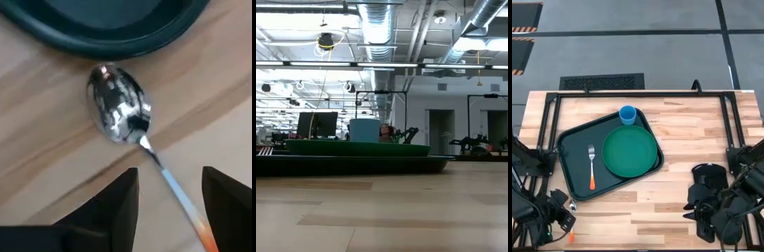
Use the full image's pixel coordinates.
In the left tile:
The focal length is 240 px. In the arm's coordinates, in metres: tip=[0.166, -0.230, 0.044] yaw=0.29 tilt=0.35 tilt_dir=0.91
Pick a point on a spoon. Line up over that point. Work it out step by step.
Spoon: at (120, 112)
Spot straight below the gripper: (138, 151)
Offset right in the picture ≈ -0.015 m
Offset up in the picture ≈ 0.028 m
Picture right, in the arm's axes = (cos(yaw), sin(yaw)) = (cos(0.29), sin(0.29)) = (0.958, 0.286)
Picture up, in the arm's axes = (-sin(yaw), cos(yaw)) = (-0.286, 0.958)
Move = offset right × picture right + offset up × picture up = -0.015 × (0.958, 0.286) + 0.028 × (-0.286, 0.958) = (-0.022, 0.023) m
Target = tip + move = (0.166, -0.230) + (-0.022, 0.023) = (0.144, -0.207) m
Length of the move = √((-0.022)² + 0.023²) = 0.032 m
Lined up already (within 0.02 m)? 0.032 ≥ 0.02, so no
